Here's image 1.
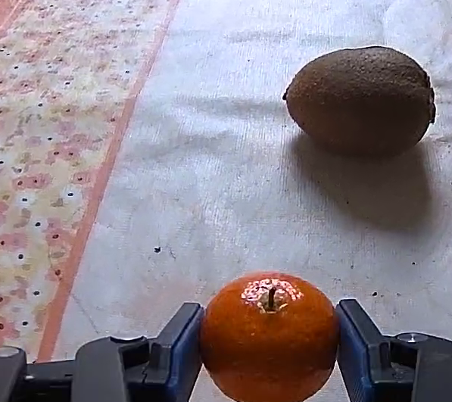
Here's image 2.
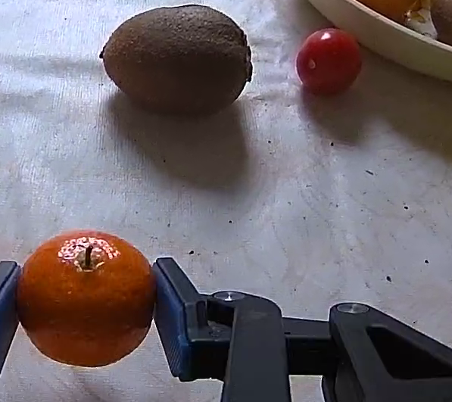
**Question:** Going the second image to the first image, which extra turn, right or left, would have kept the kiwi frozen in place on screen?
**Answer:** right

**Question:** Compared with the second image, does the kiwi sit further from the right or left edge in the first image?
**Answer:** left

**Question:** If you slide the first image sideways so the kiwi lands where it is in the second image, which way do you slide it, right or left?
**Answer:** left

